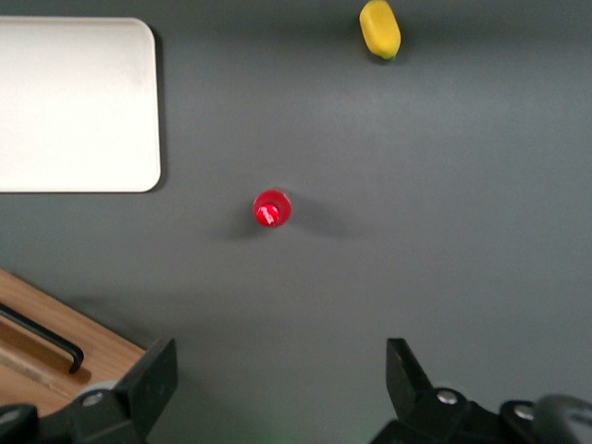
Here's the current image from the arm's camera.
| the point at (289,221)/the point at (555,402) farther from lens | the point at (289,221) |
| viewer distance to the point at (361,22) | 54.4 cm |
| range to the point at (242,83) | 58.2 cm |
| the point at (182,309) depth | 62.5 cm |
